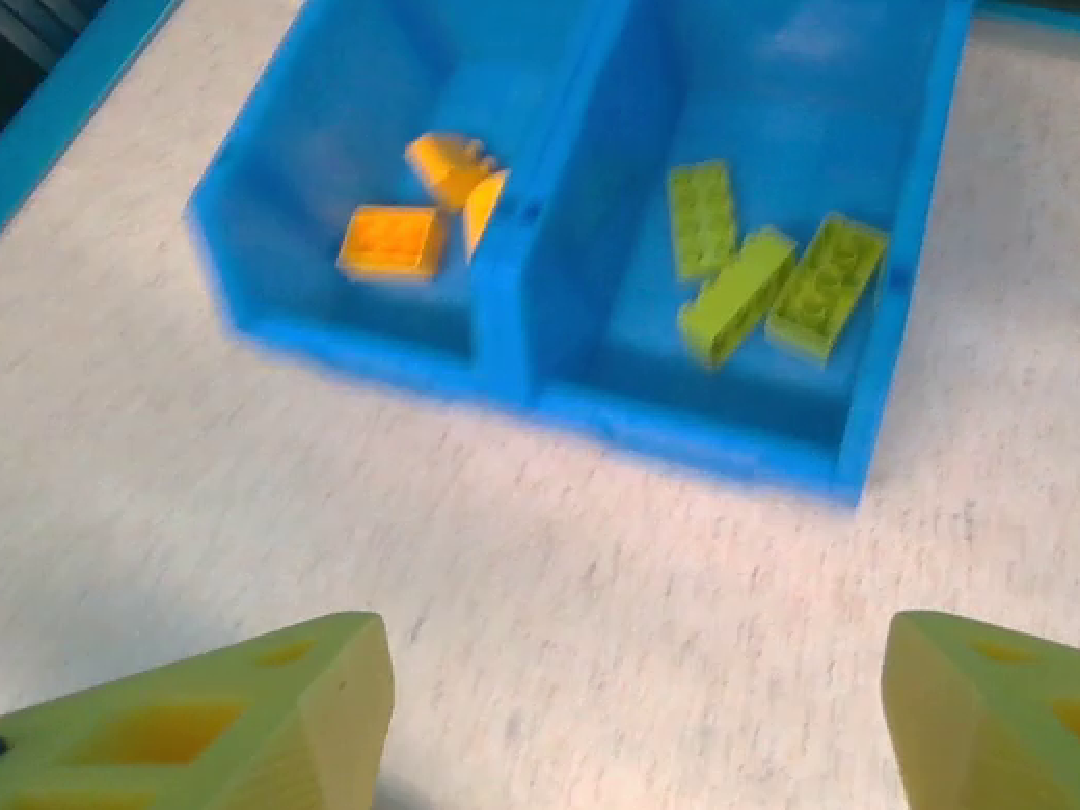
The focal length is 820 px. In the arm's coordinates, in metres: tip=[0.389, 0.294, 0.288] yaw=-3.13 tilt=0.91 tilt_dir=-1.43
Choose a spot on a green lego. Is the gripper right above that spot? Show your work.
Green lego: at (719, 318)
Going straight down, the gripper lands at: (747, 705)
Offset right in the picture ~ 0.000 m
Offset up in the picture ~ 0.164 m
Picture right, in the arm's axes = (cos(yaw), sin(yaw)) = (cos(-3.13), sin(-3.13)) = (-1.000, -0.012)
Picture up, in the arm's axes = (-sin(yaw), cos(yaw)) = (0.012, -1.000)
Move = offset right * picture right + offset up * picture up = 0.000 * (-1.000, -0.012) + 0.164 * (0.012, -1.000) = (0.002, -0.164) m
Target = tip + move = (0.389, 0.294) + (0.002, -0.164) = (0.391, 0.130) m
Distance to move = sqrt(0.002**2 + (-0.164)**2) = 0.164 m
Lined up (within 0.02 m)? 0.164 >= 0.02, so no
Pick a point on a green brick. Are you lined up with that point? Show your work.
Green brick: at (700, 210)
Going straight down, the gripper lands at: (747, 705)
Offset right in the picture ~ -0.007 m
Offset up in the picture ~ 0.238 m
Picture right, in the arm's axes = (cos(yaw), sin(yaw)) = (cos(-3.13), sin(-3.13)) = (-1.000, -0.012)
Picture up, in the arm's axes = (-sin(yaw), cos(yaw)) = (0.012, -1.000)
Move = offset right * picture right + offset up * picture up = -0.007 * (-1.000, -0.012) + 0.238 * (0.012, -1.000) = (0.010, -0.238) m
Target = tip + move = (0.389, 0.294) + (0.010, -0.238) = (0.399, 0.056) m
Distance to move = sqrt(0.010**2 + (-0.238)**2) = 0.238 m
Lined up (within 0.02 m)? 0.238 >= 0.02, so no
